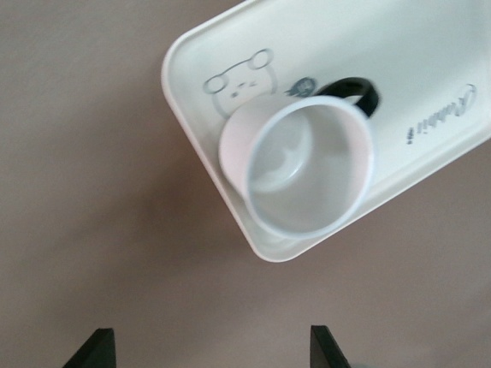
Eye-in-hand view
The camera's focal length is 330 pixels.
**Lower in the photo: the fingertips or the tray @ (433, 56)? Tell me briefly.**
The fingertips are lower in the photo.

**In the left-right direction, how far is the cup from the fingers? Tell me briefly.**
About 2.6 in right.

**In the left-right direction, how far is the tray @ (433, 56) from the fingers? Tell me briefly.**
About 7.6 in right.

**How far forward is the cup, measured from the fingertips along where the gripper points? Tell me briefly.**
The cup: 5.8 in.

